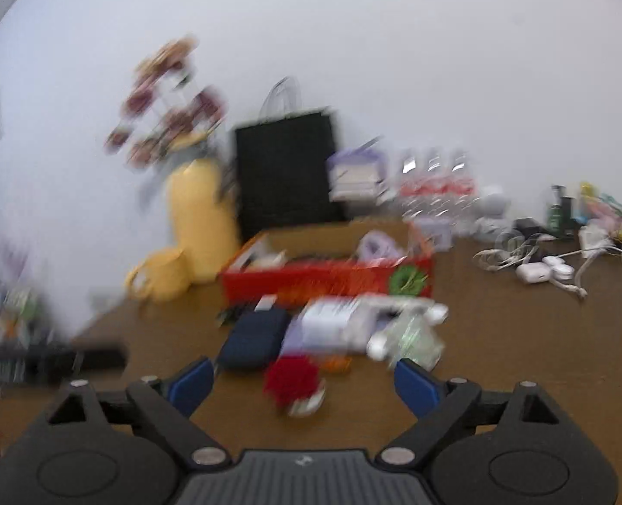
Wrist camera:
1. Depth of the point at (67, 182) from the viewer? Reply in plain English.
The depth of the point at (67, 182) is 104.0cm.
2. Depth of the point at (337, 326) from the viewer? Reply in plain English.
The depth of the point at (337, 326) is 34.7cm.
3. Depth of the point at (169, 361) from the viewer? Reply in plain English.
The depth of the point at (169, 361) is 38.2cm.
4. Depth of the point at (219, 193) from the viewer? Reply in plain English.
The depth of the point at (219, 193) is 61.6cm.
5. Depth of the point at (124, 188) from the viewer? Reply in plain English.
The depth of the point at (124, 188) is 97.1cm.
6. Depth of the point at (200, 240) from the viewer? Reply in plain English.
The depth of the point at (200, 240) is 63.2cm.
